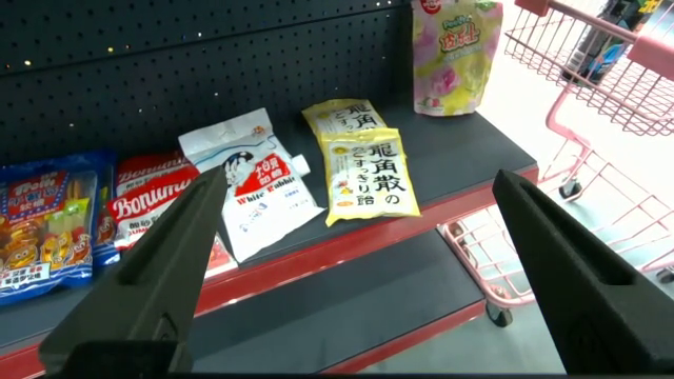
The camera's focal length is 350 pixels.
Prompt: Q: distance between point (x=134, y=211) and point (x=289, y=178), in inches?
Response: Best guess: 8.2 inches.

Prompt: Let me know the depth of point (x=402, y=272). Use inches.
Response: Estimated at 34.5 inches.

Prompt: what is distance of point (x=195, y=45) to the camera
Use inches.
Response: Approximately 20.1 inches.

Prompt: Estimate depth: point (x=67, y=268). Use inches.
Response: 16.1 inches, roughly.

